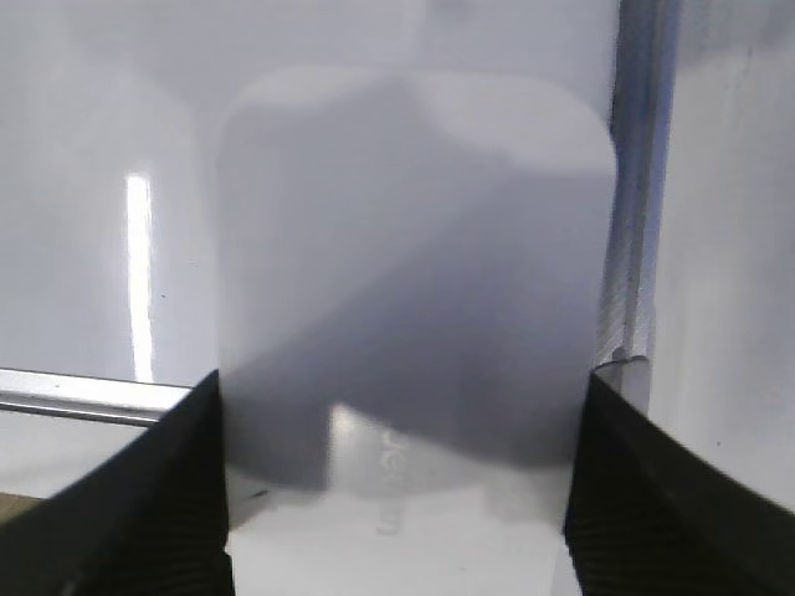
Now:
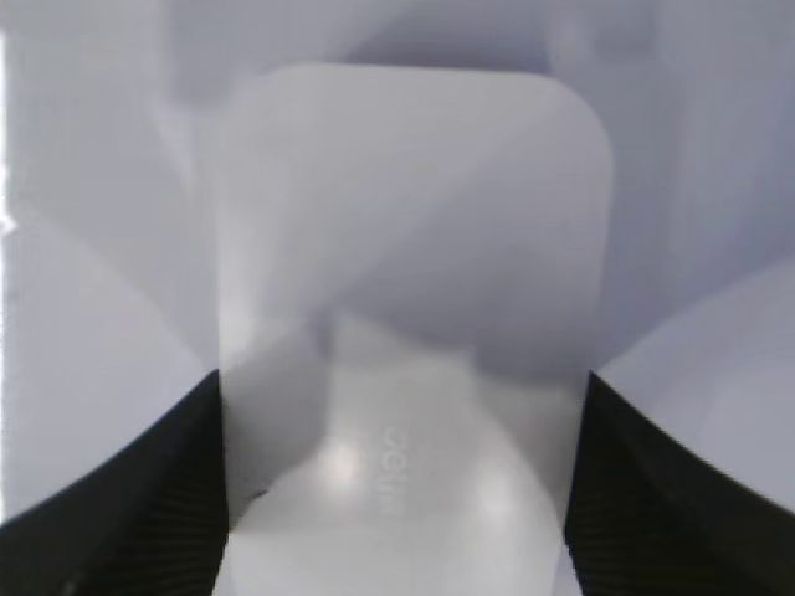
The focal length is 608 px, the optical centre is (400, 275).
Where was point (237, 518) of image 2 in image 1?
moved
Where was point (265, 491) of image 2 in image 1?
moved
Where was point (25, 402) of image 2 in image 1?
[94, 19]
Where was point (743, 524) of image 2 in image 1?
on the gripper
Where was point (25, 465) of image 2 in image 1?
[97, 71]
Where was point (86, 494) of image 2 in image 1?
on the gripper
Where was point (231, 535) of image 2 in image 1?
moved
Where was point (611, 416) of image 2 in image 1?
on the gripper
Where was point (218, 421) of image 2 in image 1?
on the gripper
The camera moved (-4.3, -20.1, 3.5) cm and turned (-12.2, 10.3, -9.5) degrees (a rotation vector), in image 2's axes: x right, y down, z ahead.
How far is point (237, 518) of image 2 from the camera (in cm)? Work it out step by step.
Match in image 1: it moved, so can't triangulate
Estimated depth ≈ 10.8 cm
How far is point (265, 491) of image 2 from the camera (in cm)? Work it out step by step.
Match in image 1: it moved, so can't triangulate
Estimated depth ≈ 10.7 cm
